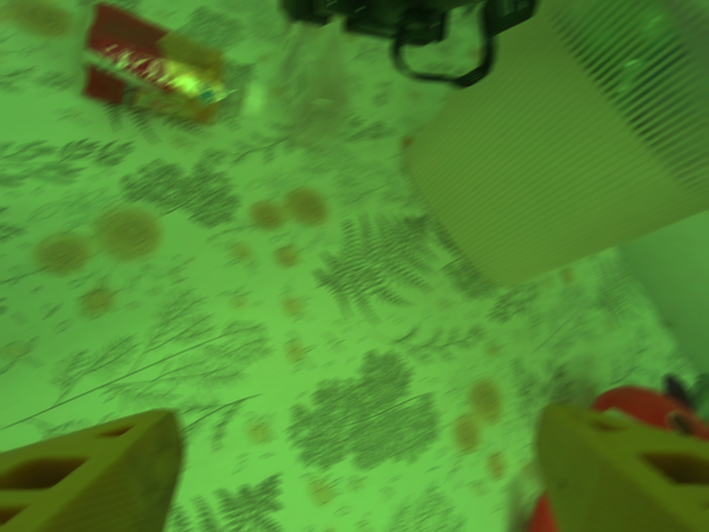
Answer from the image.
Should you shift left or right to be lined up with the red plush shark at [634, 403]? right
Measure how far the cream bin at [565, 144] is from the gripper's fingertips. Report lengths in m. 0.316 m
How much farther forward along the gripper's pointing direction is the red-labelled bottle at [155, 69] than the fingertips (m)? 0.265 m
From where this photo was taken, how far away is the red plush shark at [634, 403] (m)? 0.381 m
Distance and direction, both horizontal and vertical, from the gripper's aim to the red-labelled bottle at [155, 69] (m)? left: 0.142 m and up: 0.067 m
